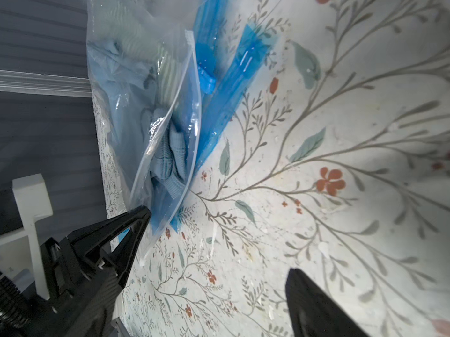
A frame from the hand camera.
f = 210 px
Compute the distance along the gripper's forward axis from the finger tips to the blue clip near (206, 81).
1) 4.2 cm
2) 7.5 cm
3) 13.3 cm
4) 23.7 cm

3

How far should the fingers shift up or down, in the wrist frame, to be in line with the blue clip near (206, 81)?
1) down 6.1 cm
2) up 6.1 cm

2

